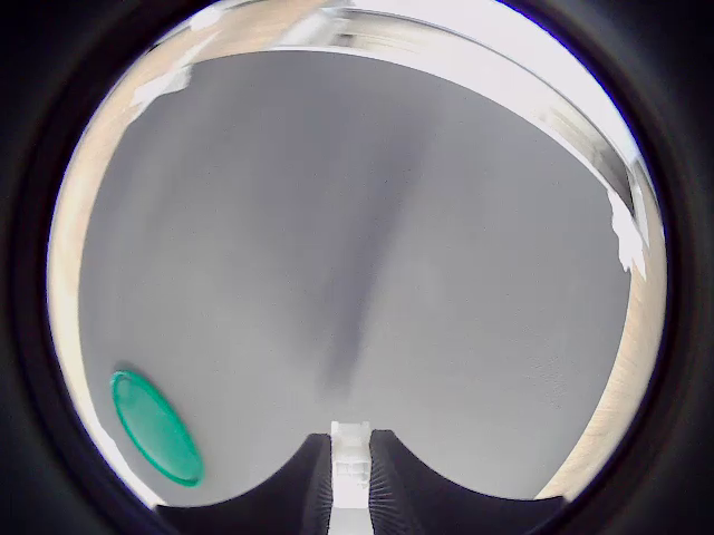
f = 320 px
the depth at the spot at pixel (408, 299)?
11.5 cm
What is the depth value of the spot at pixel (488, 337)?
11.5 cm
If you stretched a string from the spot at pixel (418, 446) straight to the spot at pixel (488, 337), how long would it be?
5.5 cm
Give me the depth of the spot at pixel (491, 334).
11.5 cm
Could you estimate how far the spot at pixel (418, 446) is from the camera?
11.4 cm
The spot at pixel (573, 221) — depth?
11.6 cm
